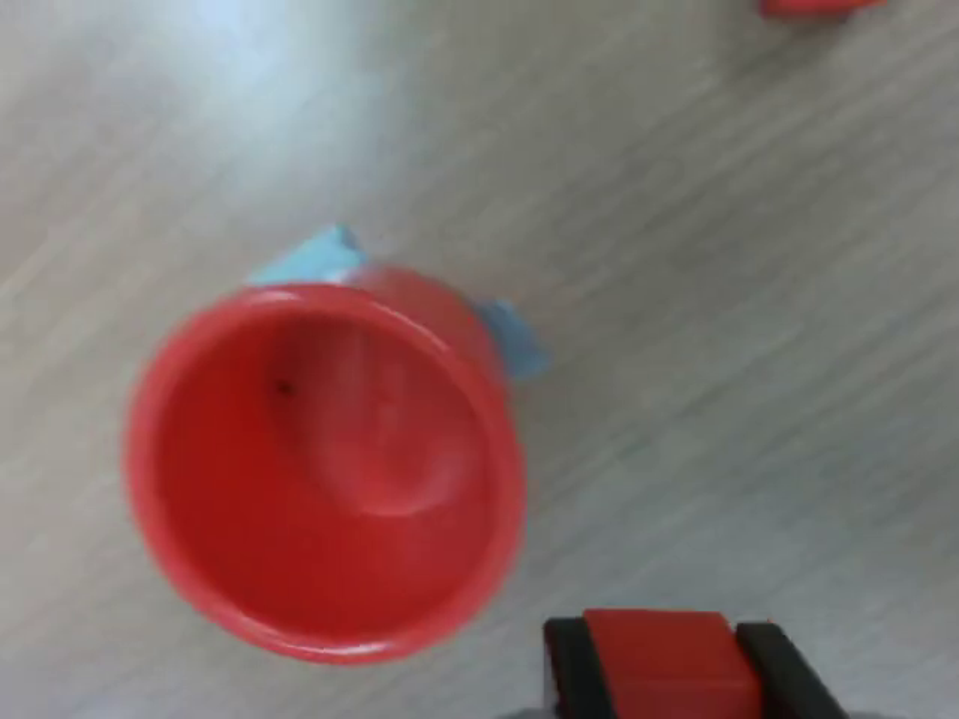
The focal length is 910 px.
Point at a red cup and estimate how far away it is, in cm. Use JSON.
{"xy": [324, 460], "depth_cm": 28.7}
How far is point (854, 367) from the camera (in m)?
0.27
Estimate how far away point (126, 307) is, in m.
0.29
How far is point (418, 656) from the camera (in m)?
0.31
